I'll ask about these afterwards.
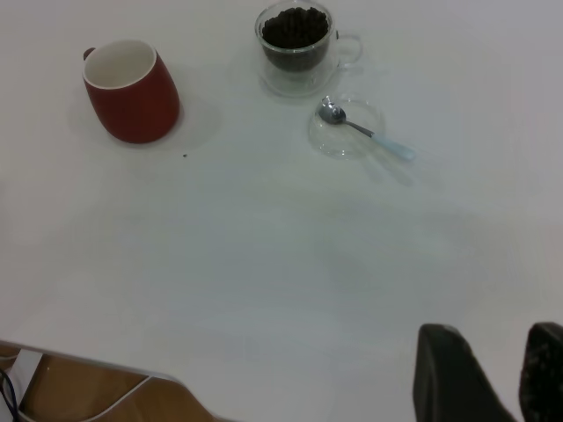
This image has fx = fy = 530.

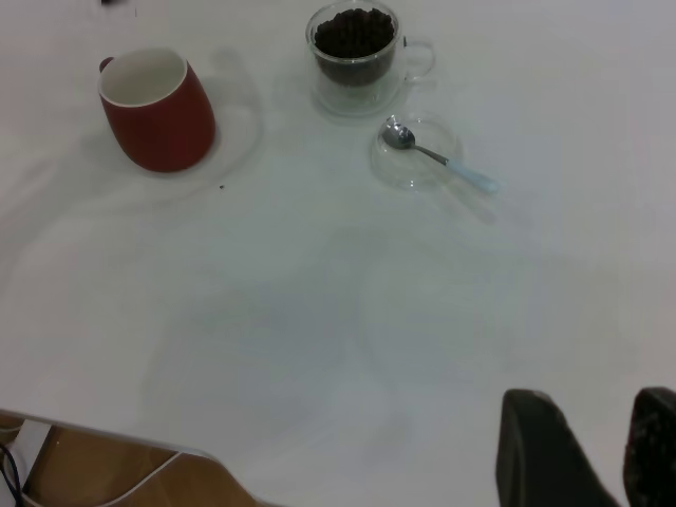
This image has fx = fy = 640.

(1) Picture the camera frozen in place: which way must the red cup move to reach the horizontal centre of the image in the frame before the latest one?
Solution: right
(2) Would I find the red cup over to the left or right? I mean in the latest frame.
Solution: left
